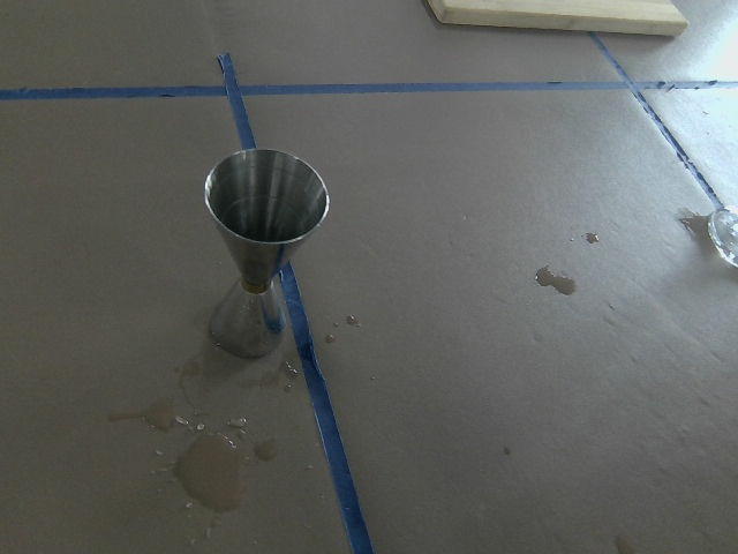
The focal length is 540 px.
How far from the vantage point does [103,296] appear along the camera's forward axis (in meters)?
0.29

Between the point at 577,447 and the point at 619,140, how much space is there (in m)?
0.30

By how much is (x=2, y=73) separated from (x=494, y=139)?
0.36 meters

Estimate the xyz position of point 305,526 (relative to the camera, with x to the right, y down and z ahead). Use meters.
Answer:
(-0.031, 0.119, 0.258)

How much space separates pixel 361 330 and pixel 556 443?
13.2 cm

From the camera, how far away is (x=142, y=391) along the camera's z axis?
0.27m

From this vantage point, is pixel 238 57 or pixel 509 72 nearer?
pixel 238 57

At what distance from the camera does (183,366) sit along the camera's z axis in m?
0.28

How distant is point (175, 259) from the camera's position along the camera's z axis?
31.3 centimetres

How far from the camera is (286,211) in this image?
0.23 meters

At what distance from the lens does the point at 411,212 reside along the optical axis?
1.243 feet

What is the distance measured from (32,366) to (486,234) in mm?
289

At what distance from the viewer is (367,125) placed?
1.358 ft

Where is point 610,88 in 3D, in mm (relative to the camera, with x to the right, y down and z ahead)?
(239, -191, 532)

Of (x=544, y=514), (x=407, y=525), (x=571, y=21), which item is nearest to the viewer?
(x=407, y=525)

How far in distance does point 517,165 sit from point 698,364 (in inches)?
7.76

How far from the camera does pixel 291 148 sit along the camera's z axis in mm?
382

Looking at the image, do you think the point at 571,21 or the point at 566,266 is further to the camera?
the point at 571,21

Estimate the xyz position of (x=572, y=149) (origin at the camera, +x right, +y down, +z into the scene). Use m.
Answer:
(0.176, -0.113, 0.464)

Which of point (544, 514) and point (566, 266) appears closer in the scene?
point (544, 514)

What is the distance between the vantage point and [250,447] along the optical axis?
27.0 cm

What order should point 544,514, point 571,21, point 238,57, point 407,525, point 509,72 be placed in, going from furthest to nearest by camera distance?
point 571,21 → point 509,72 → point 238,57 → point 544,514 → point 407,525

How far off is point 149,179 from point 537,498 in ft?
0.98
